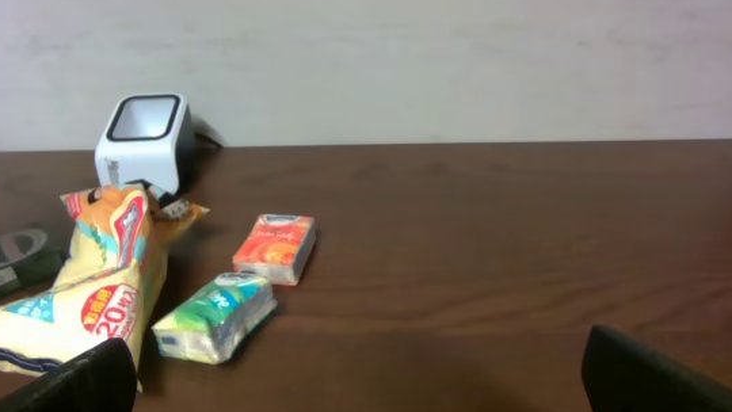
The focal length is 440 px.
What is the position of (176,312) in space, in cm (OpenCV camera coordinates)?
(-12.7, 7.2, 28.9)

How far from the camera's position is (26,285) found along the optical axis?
358 mm

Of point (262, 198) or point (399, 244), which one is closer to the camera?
point (399, 244)

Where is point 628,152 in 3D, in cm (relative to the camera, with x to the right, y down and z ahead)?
(34.9, -7.1, 59.6)

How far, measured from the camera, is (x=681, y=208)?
47.3 cm

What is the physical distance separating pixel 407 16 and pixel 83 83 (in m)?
0.43

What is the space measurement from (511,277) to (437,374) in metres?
0.12

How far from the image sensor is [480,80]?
1.918ft

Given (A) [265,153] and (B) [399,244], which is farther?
(A) [265,153]

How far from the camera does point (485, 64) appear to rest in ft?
1.88

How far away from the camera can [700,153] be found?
0.59 metres

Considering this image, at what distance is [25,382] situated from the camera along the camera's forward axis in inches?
11.16

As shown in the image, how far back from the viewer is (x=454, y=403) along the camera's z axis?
0.27 metres

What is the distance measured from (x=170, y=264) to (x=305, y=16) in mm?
337

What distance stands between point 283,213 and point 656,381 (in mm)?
416

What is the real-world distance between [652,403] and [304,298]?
0.30 metres

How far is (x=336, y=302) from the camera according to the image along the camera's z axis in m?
0.35

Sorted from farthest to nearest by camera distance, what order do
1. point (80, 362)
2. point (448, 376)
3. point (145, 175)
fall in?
point (145, 175)
point (448, 376)
point (80, 362)

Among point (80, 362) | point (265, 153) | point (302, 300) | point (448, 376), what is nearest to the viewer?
point (80, 362)

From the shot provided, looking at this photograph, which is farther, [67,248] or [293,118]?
[293,118]

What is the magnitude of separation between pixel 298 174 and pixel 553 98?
0.35 metres

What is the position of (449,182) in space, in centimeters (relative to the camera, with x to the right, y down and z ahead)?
(9.7, -2.8, 52.2)

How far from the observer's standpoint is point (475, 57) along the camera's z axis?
0.57 m
